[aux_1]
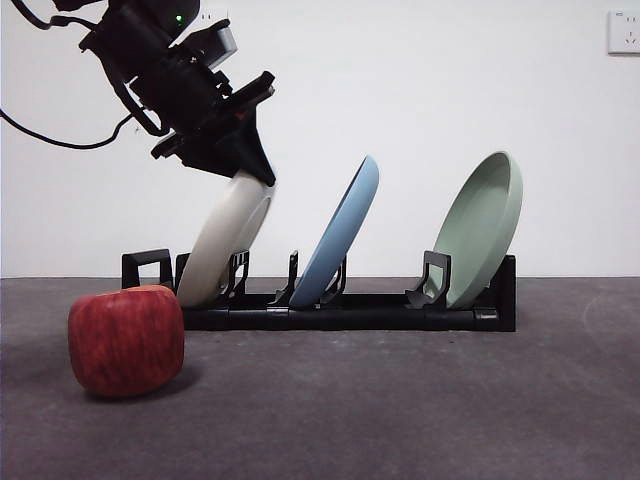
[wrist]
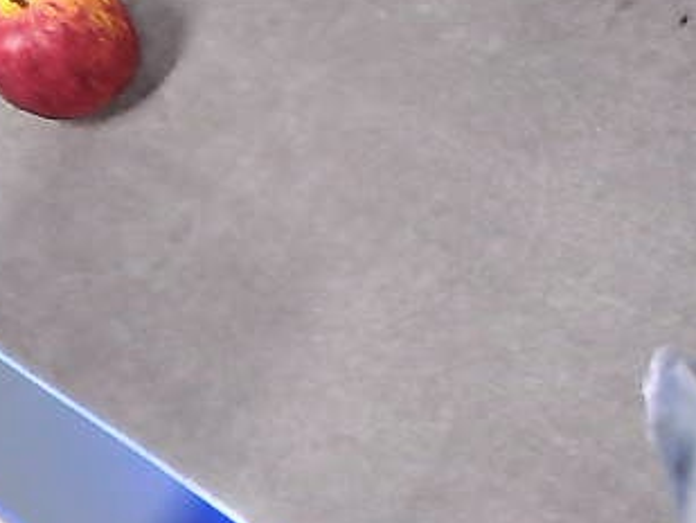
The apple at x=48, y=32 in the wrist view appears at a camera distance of 42.8 centimetres.
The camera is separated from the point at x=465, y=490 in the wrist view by 36.2 centimetres.
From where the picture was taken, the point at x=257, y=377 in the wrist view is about 40.1 centimetres away.
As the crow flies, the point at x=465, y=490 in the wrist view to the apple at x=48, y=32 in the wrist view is 25.4 centimetres.
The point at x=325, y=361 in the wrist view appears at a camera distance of 39.5 centimetres.
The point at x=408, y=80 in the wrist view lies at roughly 43.5 centimetres from the camera.
